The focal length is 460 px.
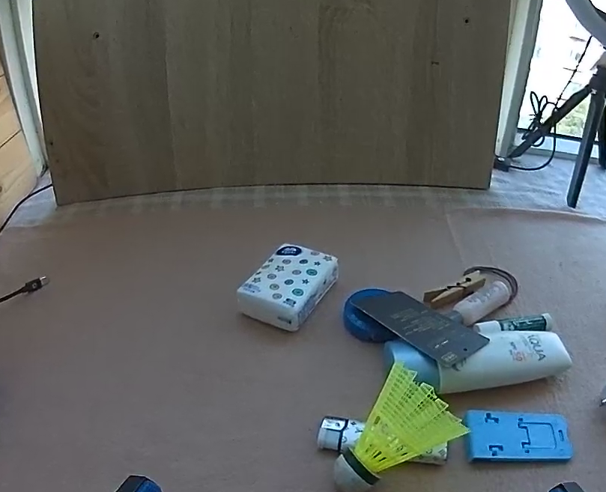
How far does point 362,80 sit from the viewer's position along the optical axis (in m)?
0.489

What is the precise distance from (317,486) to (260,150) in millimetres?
382

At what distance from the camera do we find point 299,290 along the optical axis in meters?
0.349

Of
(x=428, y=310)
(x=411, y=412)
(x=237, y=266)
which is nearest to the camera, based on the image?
(x=411, y=412)

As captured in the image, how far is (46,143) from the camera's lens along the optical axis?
1.689ft

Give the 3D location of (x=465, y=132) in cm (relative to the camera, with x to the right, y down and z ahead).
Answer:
(18.5, -13.9, 51.0)

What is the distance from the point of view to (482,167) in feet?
1.729

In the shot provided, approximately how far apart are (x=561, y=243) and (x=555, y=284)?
0.081m

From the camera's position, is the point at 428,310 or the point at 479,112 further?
the point at 479,112

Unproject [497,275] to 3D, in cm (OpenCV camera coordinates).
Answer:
(18.0, 2.2, 40.2)

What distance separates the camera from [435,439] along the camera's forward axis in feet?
0.795

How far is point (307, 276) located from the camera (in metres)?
0.361

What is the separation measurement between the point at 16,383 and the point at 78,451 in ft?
0.331

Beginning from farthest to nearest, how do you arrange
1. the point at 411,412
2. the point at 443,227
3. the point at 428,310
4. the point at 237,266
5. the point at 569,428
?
the point at 443,227 → the point at 237,266 → the point at 428,310 → the point at 569,428 → the point at 411,412

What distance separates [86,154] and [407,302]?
423mm

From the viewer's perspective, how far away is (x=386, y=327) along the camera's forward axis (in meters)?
0.334

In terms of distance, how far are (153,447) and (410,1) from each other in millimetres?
487

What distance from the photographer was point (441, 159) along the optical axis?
1.721ft

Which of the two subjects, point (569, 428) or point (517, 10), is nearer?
point (569, 428)

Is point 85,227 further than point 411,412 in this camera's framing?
Yes

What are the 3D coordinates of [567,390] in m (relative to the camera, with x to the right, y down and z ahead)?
(0.198, 0.102, 0.292)

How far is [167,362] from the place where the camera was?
1.084ft

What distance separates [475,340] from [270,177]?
322mm
